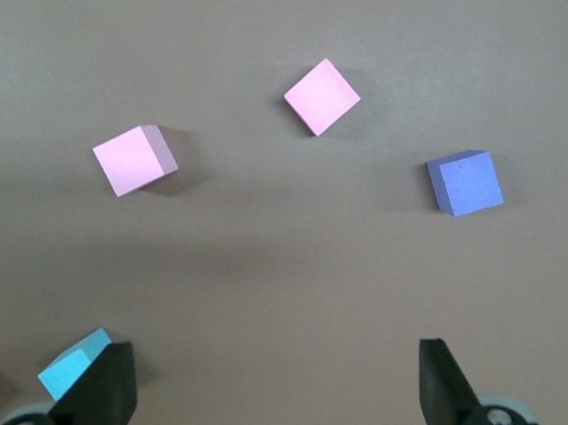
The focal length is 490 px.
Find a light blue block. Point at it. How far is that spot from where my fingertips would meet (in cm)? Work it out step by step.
Where the fingertips would meet: pixel (279, 346), depth ≈ 16.4 cm
Light blue block: pixel (464, 180), depth ≈ 53.3 cm
Forward = object depth − fingertip depth = 53.3 − 16.4 = 36.9 cm
Right of the fingertips ≈ 18.0 cm
Down from the fingertips ≈ -4.9 cm
Straight-line distance = √(forward² + right² + down²) = √(36.9² + 18.0² + (-4.9)²) = 41.3 cm
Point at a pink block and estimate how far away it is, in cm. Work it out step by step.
Position in the image: (323, 94)
Edge pixels: (300, 115), (343, 79)
Size in pixels = √((343 − 300)² + (115 − 79)²) = 56 px
True size ≈ 6.1 cm
Distance = focal length × true size / size in pixels = 490 × 6.1 / 56 = 53.4 cm
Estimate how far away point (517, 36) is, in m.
0.574
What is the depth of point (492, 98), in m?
0.581
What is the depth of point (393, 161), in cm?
58.8
